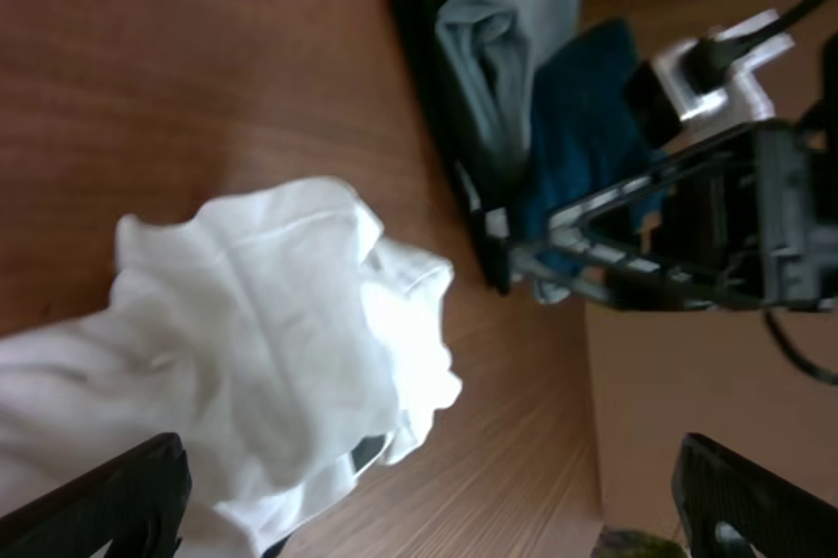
The white cloth located at (259, 349), left or right of the fingertips, and how much?
Answer:
6.7 centimeters left
